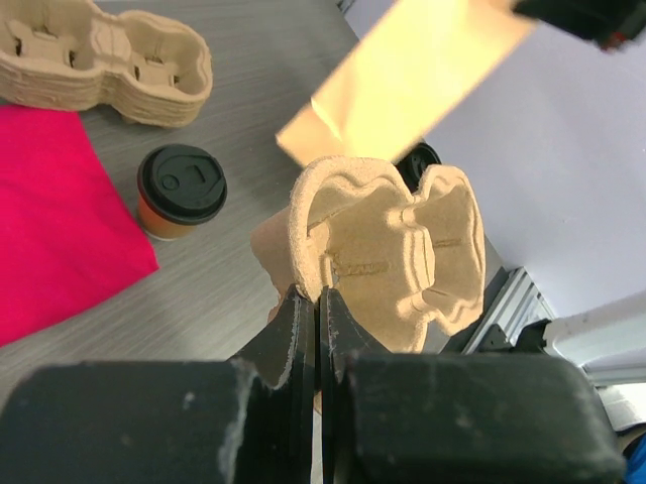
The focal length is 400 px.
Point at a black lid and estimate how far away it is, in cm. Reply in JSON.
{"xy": [180, 180], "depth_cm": 38.9}
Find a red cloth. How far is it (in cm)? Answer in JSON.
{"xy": [75, 247], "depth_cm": 38.8}
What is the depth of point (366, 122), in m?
0.418
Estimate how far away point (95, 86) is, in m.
0.403
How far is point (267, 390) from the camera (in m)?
0.043
